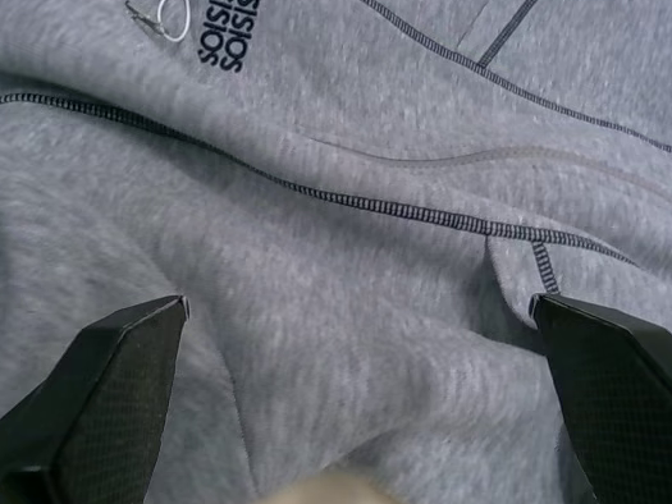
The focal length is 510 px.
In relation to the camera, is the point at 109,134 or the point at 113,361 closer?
the point at 113,361

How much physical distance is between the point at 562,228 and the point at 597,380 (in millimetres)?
117

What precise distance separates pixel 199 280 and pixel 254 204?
4.5 centimetres

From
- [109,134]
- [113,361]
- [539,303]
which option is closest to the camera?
[113,361]

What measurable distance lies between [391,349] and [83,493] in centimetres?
9.3

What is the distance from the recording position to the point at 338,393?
12.7 cm

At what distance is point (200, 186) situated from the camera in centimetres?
16.8

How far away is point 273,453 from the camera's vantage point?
12.1 centimetres

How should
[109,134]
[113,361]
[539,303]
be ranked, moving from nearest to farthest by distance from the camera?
1. [113,361]
2. [539,303]
3. [109,134]

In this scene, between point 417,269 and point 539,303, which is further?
point 417,269

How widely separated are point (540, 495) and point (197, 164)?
0.147m

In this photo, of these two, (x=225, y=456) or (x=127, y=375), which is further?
(x=225, y=456)

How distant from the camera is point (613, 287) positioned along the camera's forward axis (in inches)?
6.92

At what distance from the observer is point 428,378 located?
138mm

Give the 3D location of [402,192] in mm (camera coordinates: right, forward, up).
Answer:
(23, 174, 20)

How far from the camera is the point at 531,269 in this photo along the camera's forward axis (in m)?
0.171

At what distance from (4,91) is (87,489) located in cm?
15.7

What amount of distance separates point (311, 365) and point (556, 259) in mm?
98

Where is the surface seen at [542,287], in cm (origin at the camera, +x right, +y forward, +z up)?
(6.8, 16.9, -1.2)

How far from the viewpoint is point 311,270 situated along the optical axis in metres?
0.153

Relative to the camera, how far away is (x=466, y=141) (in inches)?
8.54

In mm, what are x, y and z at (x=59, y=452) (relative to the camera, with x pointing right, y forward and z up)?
(-31, 54, -22)

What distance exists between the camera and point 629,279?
18.0cm
